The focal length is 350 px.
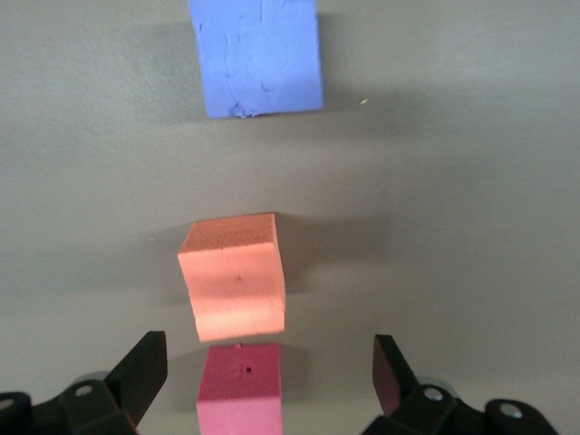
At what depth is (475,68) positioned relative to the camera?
24.0 centimetres

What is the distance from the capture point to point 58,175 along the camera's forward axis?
0.24 meters

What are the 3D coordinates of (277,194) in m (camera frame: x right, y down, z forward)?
(-0.011, -0.020, 0.260)

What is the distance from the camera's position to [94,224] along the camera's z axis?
25.7 cm

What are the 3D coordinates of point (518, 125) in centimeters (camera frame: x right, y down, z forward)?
(16.6, -7.0, 25.5)

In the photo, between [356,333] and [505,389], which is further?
[505,389]

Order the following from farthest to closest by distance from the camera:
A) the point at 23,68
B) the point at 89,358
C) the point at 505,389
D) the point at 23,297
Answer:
the point at 505,389 > the point at 89,358 > the point at 23,297 > the point at 23,68

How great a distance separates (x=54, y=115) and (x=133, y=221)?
0.09 meters

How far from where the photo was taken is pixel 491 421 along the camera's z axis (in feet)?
0.31

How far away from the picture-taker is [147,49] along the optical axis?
222 millimetres

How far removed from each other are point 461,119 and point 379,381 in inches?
7.75

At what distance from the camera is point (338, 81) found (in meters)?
0.24

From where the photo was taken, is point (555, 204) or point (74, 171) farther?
point (555, 204)

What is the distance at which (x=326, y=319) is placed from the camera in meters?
0.30

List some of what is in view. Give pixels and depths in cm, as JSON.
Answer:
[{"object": "orange block", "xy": [235, 272], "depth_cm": 21.6}, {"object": "red-pink cube", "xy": [240, 390], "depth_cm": 25.7}, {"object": "purple-blue cube", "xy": [256, 56], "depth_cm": 17.5}]

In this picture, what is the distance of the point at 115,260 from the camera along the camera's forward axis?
26.8 cm

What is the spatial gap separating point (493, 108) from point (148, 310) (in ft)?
1.00

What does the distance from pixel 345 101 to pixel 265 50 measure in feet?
0.28
